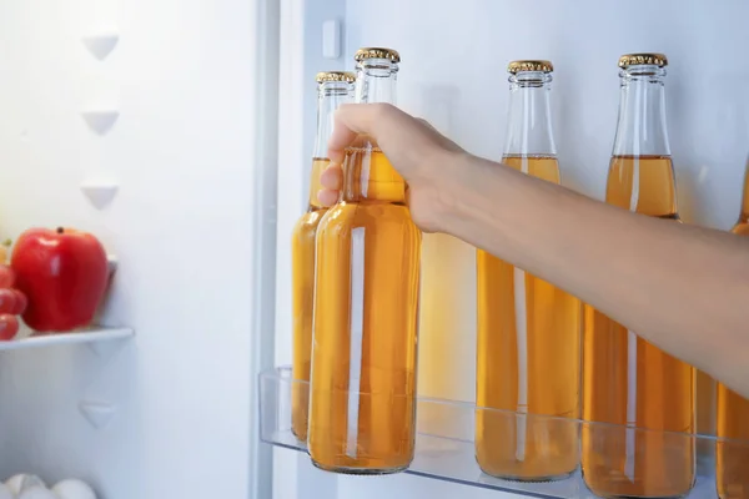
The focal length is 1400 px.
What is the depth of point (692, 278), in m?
0.735
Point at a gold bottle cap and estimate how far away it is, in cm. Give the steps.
Position in the image: (643, 60)
Edges: (619, 60), (667, 59)
Apparent size = sqrt((667 - 619)^2 + (60 - 59)^2) = 48 px
True size: about 2.9 cm
Depth = focal length * true size / apparent size = 1400 * 2.9 / 48 = 84.6 cm
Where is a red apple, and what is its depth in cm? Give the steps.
Position in the image: (59, 277)
Edges: (51, 230), (68, 329)
Apparent size = sqrt((68 - 51)^2 + (329 - 230)^2) = 100 px
True size: about 8.6 cm
Depth = focal length * true size / apparent size = 1400 * 8.6 / 100 = 120.4 cm
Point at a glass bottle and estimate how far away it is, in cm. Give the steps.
Position in the image: (365, 307)
Edges: (361, 472), (376, 49)
Apparent size = sqrt((376 - 361)^2 + (472 - 49)^2) = 423 px
True size: about 26.7 cm
Depth = focal length * true size / apparent size = 1400 * 26.7 / 423 = 88.4 cm
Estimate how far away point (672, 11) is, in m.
0.921
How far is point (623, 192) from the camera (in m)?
0.868
